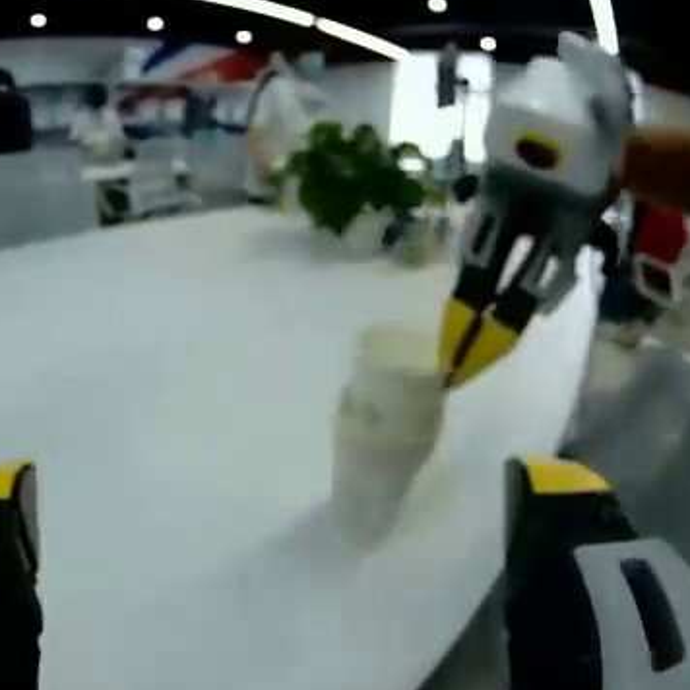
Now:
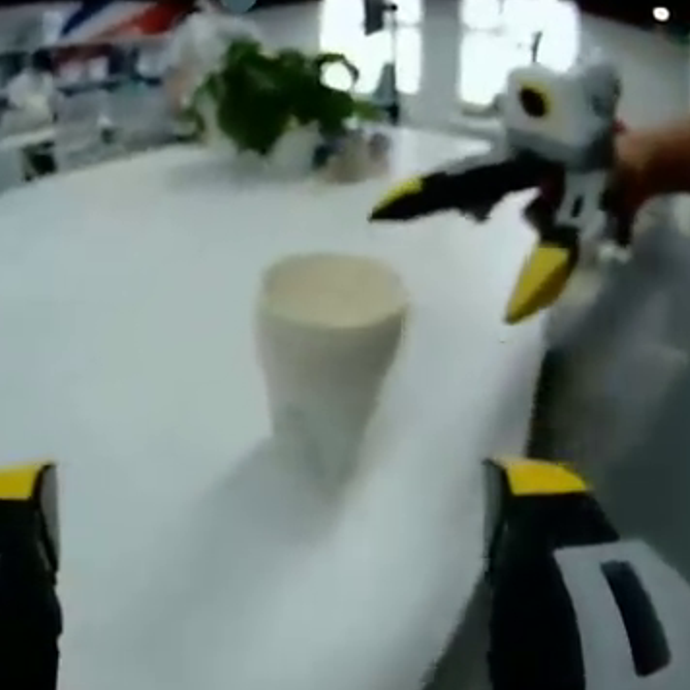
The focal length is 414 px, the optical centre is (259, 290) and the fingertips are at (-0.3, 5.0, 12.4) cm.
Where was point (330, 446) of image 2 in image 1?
[373, 497]
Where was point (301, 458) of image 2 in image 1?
[353, 517]
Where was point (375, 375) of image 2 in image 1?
[421, 447]
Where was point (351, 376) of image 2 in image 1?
[398, 438]
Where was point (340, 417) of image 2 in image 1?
[383, 471]
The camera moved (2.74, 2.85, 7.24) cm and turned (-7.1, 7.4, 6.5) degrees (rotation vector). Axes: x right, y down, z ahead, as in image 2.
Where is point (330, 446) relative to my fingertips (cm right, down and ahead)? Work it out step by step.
Same point in image 1: (373, 497)
Lens distortion: too large to triangulate
Depth by eye ~ 20.0 cm
Right of the camera ~ 3.6 cm
Down from the camera ~ 8.0 cm
Offset = (right, down, depth) - fingertips = (3.6, 8.0, 20.0) - (-0.3, 5.0, 12.4) = (3.9, 3.0, 7.6) cm
Between the fingers? no
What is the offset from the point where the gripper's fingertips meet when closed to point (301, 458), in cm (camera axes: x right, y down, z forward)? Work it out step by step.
Same point in image 1: (353, 517)
Lens distortion: too large to triangulate
Depth by eye ~ 21.6 cm
Right of the camera ~ 2.3 cm
Down from the camera ~ 9.3 cm
Offset = (right, down, depth) - fingertips = (2.3, 9.3, 21.6) - (-0.3, 5.0, 12.4) = (2.6, 4.3, 9.2) cm
Between the fingers? no
